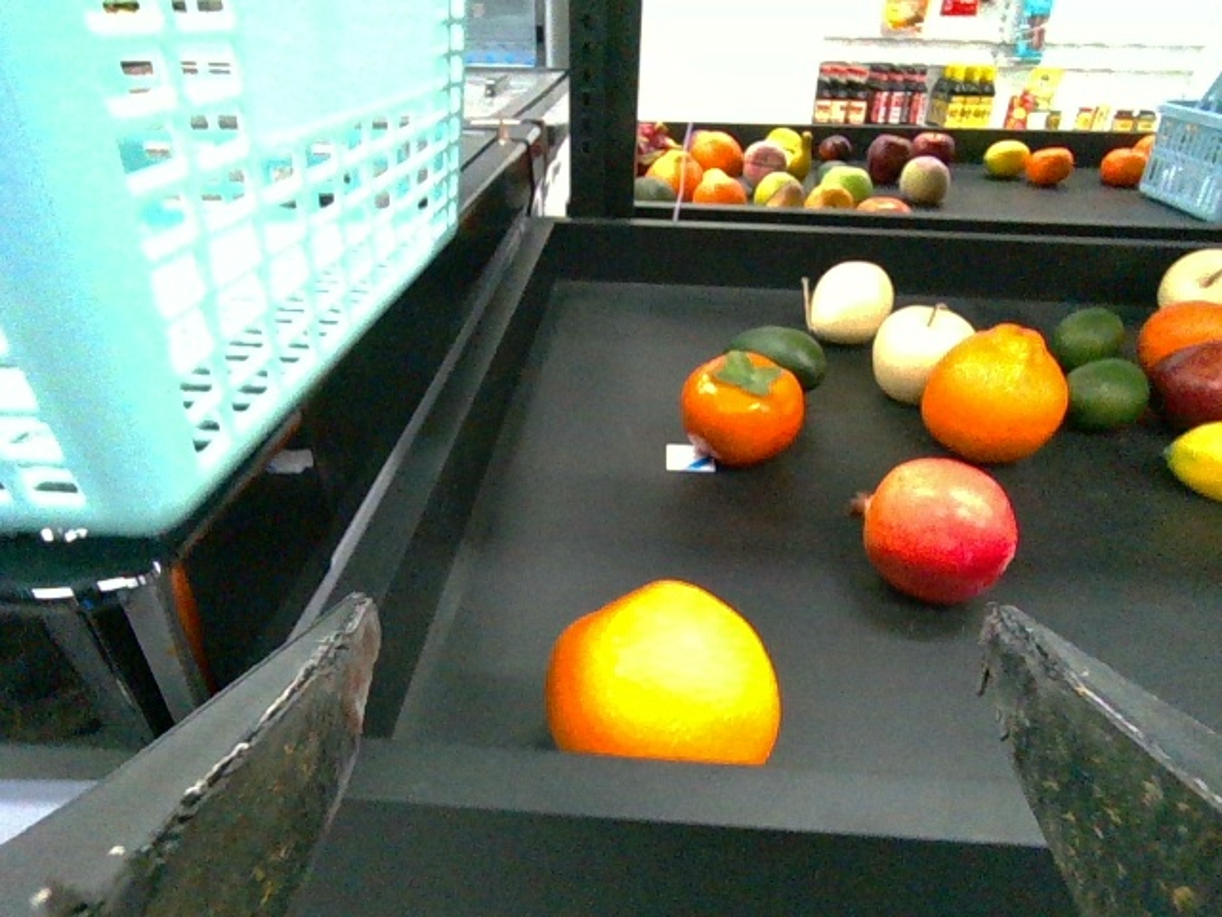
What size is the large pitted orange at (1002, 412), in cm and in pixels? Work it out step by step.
Real size ≈ 9.5 cm
Edges: (962, 343), (1027, 455)
Size in pixels = √((1027 − 962)² + (455 − 343)²) = 129 px
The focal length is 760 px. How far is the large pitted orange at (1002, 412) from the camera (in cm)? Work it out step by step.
Distance = focal length × real size / size in pixels = 760 × 9.5 / 129 = 56.0 cm
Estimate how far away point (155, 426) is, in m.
0.197
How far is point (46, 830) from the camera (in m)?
0.061
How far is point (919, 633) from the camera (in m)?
0.422
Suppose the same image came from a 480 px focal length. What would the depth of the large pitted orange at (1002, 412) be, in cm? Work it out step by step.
Distance = focal length × real size / size in pixels = 480 × 9.5 / 129 = 35.3 cm
